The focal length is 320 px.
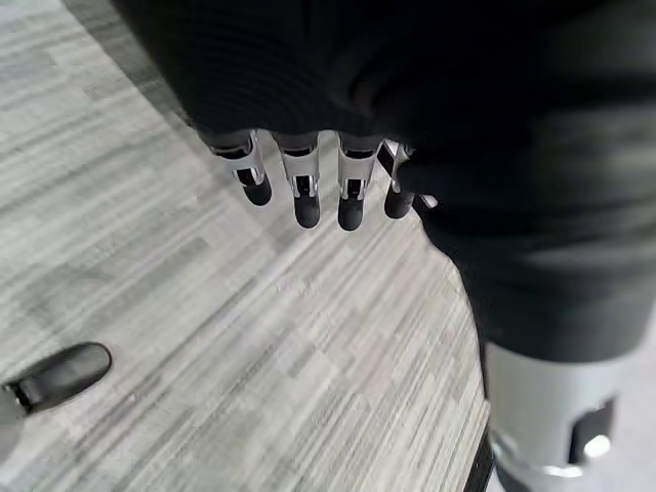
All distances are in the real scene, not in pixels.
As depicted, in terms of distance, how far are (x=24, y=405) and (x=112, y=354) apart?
0.115 m

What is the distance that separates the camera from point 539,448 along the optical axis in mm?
81

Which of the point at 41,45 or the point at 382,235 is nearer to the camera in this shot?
the point at 41,45

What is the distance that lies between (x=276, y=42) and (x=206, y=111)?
33 mm

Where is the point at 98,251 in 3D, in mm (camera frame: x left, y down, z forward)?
(379, -22, 515)

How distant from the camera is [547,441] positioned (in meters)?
0.079

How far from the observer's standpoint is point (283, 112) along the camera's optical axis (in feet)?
0.262

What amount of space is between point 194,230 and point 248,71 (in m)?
0.590

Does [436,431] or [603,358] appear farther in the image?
[436,431]

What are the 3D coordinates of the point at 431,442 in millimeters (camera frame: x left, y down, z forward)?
(-249, 459, 834)

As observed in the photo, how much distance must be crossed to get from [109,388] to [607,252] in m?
0.611

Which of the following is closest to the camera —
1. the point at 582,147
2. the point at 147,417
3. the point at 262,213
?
the point at 582,147

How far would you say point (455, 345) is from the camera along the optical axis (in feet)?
3.207

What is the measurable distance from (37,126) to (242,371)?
1.715 feet

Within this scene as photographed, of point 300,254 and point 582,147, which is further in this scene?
point 300,254

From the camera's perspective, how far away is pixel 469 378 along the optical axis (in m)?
0.985

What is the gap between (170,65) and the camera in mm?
70

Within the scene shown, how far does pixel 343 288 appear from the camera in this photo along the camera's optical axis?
2.523 feet

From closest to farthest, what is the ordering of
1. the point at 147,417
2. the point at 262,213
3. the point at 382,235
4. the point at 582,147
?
the point at 582,147, the point at 147,417, the point at 262,213, the point at 382,235

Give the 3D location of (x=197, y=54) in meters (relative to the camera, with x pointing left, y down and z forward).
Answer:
(0.028, -0.043, 0.065)

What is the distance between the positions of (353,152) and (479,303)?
0.293 ft

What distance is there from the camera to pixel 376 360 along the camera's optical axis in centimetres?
78.2

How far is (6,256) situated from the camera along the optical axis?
0.452 meters
